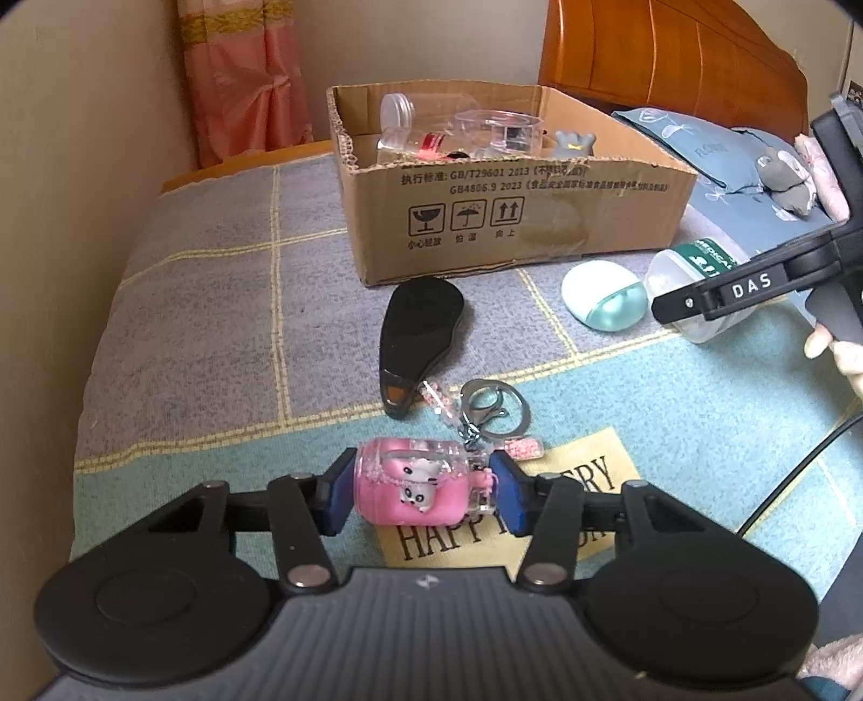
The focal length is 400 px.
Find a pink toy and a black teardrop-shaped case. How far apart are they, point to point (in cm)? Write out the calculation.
Pink toy: pixel (405, 480), depth: about 12.8 cm
Black teardrop-shaped case: pixel (424, 313), depth: about 20.4 cm
Difference in the image plane: about 6.4 cm
Depth difference = 20.4 - 12.8 = 7.6 cm
Distance = sqrt(difference in the image plane^2 + depth difference^2) = sqrt(6.4^2 + 7.6^2) = 9.9 cm
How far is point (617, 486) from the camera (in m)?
0.160
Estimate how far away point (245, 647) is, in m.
0.041
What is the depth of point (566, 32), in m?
0.735
